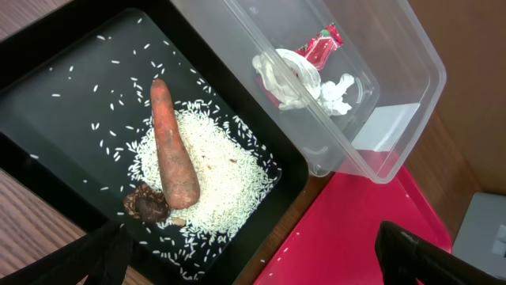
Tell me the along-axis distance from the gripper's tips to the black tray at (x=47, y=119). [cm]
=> ~13 cm.
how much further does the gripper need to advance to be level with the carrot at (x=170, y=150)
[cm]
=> ~14 cm.
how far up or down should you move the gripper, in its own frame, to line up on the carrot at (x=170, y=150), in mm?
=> 37 mm down.
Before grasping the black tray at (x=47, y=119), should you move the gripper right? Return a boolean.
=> False
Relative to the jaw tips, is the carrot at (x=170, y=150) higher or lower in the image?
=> Higher.
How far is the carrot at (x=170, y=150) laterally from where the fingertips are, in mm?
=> 75 mm left.
